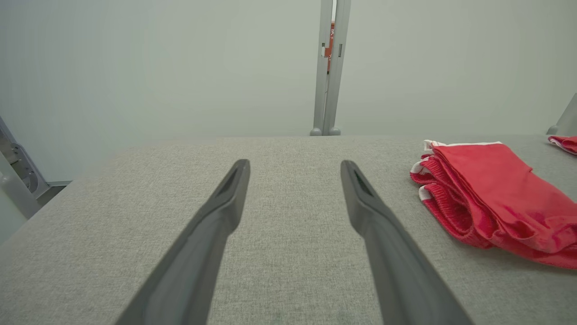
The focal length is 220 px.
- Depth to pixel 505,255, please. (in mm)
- 198 millimetres
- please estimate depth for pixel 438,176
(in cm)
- 24.8 centimetres
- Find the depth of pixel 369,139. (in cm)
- 40.6 centimetres
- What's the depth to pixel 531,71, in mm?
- 700 millimetres
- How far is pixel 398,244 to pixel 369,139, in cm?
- 36.6 centimetres
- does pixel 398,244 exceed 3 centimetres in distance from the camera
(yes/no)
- yes
